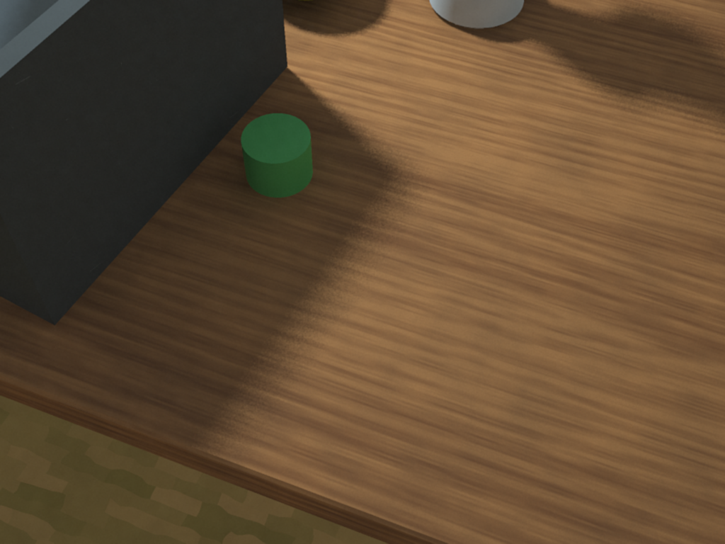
[request] The spot at (2, 41) further away than the spot at (60, 219)?
a. Yes
b. No
[reply] a.
[request] Give me the range from the camera to the cylinder at (277, 154).
a. 58.9 cm
b. 102.5 cm
c. 33.8 cm
d. 19.4 cm
[reply] a.
[request] Is the spot at (265, 411) less than 20 cm away from where the picture was taken?
a. Yes
b. No
[reply] b.
[request] i need the depth for the spot at (20, 80)
a. 44.1 cm
b. 82.2 cm
c. 23.7 cm
[reply] a.
[request] In three-dimensional space, how far apart are the cylinder at (277, 154) and the spot at (284, 159)? [cm]
[reply] 0.6 cm
[request] At what distance from the camera does the spot at (486, 348) appear?
a. 106.5 cm
b. 54.3 cm
c. 410.3 cm
d. 209.1 cm
[reply] b.
